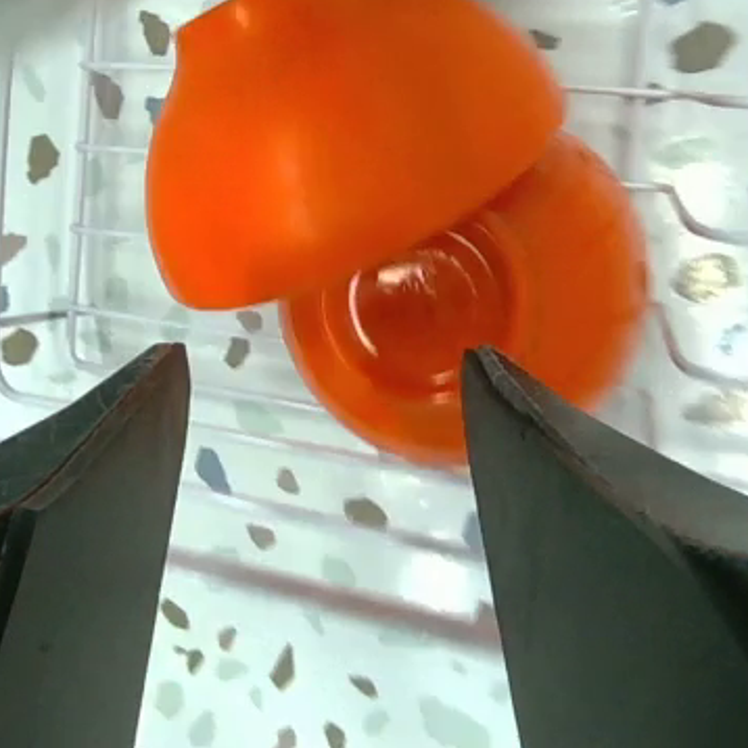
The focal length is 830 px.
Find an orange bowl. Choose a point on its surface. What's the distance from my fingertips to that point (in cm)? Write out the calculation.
Where the fingertips would meet: pixel (320, 364), depth: about 14.9 cm
Orange bowl: pixel (349, 105), depth: about 16.5 cm
Ahead = object depth - fingertip depth = 16.5 - 14.9 = 1.6 cm
Right of the fingertips: about 0.6 cm
Down from the fingertips: about -5.0 cm
Total distance = sqrt(ahead^2 + right^2 + down^2) = sqrt(1.6^2 + 0.6^2 + (-5.0)^2) = 5.3 cm
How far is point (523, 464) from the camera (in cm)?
10.7
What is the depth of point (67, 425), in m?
0.104
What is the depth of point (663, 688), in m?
0.065
